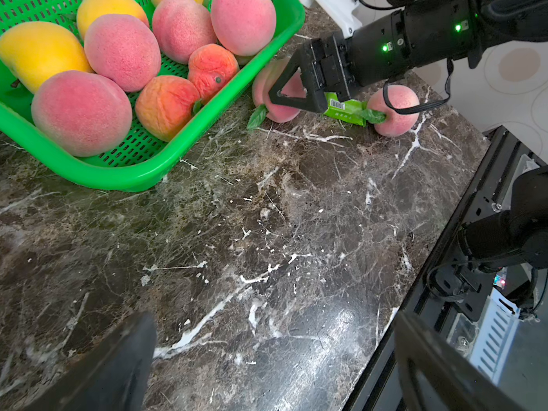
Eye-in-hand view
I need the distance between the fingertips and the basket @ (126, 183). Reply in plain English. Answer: Around 6.5 inches to the basket @ (126, 183).
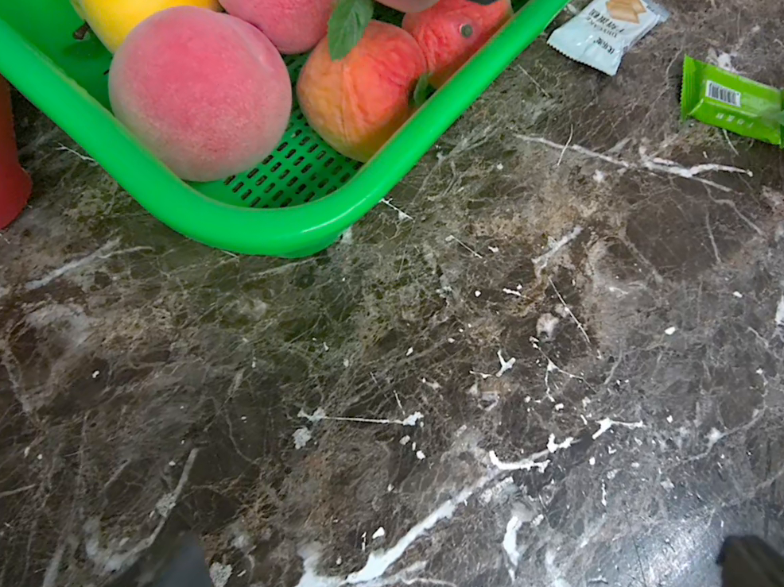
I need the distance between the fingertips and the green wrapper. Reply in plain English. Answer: Around 15.1 inches to the green wrapper.
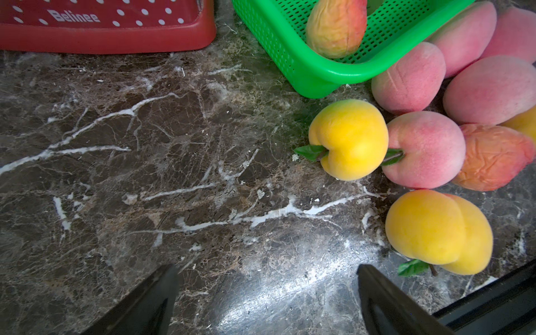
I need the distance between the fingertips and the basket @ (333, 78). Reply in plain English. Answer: Around 6.0 inches to the basket @ (333, 78).
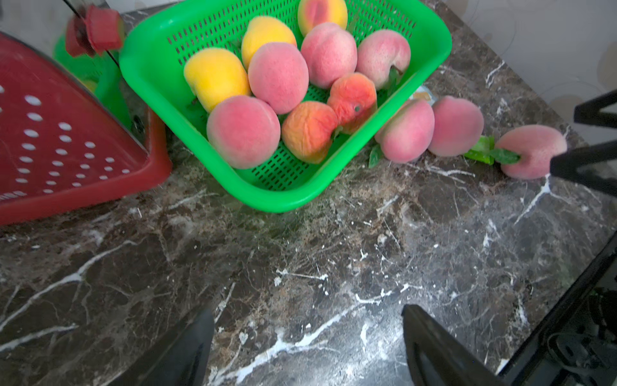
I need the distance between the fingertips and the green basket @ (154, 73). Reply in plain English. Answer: Around 11.3 inches to the green basket @ (154, 73).
